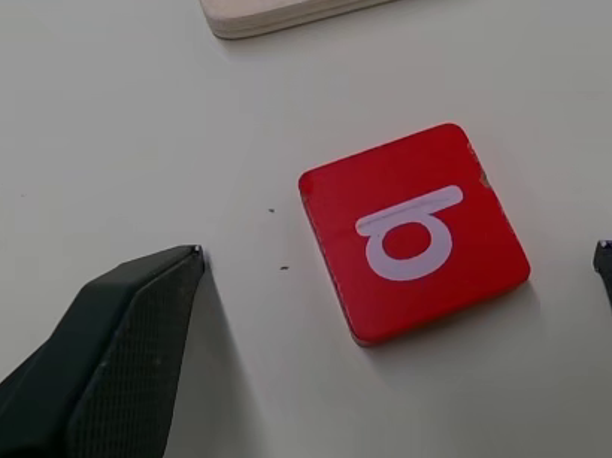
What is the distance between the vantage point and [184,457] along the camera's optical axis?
9.6 centimetres

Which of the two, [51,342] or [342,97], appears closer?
[51,342]

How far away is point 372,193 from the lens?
9.9 centimetres

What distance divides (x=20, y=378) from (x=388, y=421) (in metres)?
0.055

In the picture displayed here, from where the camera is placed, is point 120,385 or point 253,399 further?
point 253,399

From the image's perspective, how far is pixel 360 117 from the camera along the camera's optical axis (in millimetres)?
113

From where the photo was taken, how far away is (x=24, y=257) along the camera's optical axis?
109 millimetres

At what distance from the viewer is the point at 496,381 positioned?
0.095m

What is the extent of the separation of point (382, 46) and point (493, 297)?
0.056m

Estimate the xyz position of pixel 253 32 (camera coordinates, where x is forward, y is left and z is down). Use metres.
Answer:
(0.120, 0.011, -0.040)

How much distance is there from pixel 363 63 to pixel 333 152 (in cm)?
2.2

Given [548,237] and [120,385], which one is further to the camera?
[548,237]

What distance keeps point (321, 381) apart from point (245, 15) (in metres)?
0.072

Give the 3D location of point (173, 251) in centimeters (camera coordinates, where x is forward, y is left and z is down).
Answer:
(10.2, 2.2, 0.4)

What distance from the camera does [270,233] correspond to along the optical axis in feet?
0.346

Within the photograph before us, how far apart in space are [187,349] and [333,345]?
0.081 feet

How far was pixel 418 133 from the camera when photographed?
10.3 cm

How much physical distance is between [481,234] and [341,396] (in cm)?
3.5

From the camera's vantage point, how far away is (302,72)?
11.8cm

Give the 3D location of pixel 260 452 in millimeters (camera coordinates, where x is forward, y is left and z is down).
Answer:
(95, 7, 36)

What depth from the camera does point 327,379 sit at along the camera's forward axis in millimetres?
97
